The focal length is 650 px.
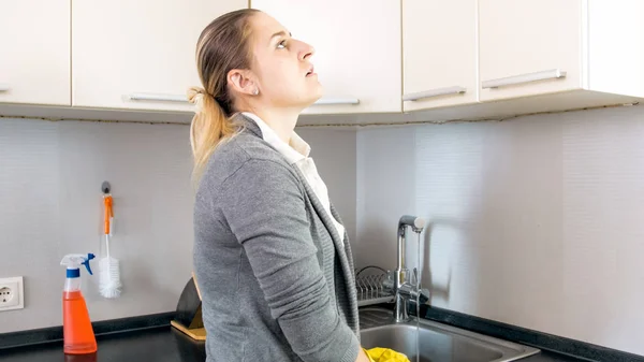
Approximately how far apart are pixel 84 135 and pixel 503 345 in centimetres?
129

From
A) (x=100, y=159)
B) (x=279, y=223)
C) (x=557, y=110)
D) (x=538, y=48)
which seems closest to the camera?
(x=279, y=223)

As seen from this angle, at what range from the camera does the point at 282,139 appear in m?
1.14

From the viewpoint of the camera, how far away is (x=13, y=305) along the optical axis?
173cm

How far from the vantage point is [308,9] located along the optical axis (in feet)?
5.51

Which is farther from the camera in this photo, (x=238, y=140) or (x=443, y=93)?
(x=443, y=93)

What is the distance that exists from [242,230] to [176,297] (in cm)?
118

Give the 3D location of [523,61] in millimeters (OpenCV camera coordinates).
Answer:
(401, -237, 1292)

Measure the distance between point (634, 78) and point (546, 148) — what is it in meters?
0.38

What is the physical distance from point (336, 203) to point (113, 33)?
3.24 feet

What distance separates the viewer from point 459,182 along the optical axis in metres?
1.89

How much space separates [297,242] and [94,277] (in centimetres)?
117

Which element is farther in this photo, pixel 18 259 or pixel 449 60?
pixel 18 259

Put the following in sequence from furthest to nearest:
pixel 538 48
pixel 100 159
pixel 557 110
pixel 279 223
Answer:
pixel 100 159, pixel 557 110, pixel 538 48, pixel 279 223

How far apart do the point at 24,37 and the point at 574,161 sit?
1311 millimetres

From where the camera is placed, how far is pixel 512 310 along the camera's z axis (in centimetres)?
175

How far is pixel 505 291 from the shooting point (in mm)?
1769

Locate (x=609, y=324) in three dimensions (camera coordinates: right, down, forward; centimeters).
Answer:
(67, 34, 151)

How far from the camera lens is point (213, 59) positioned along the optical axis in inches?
43.3

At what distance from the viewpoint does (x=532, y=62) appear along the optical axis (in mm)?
1274

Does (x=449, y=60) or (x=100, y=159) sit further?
(x=100, y=159)

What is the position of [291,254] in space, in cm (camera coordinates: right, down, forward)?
(-4, 10, 87)

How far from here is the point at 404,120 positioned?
6.12 feet
